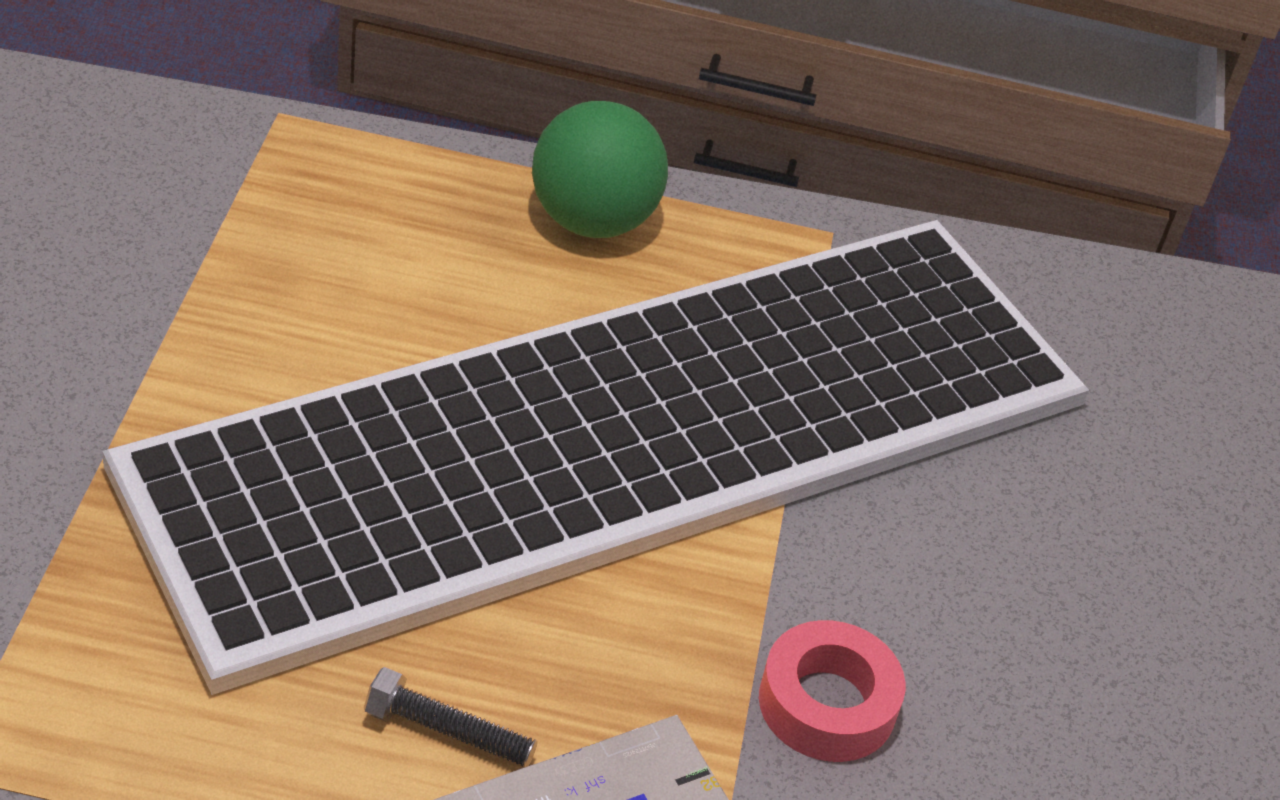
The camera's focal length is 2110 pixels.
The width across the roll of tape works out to 6 centimetres.
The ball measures 6 centimetres across.
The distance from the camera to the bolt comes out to 82 centimetres.
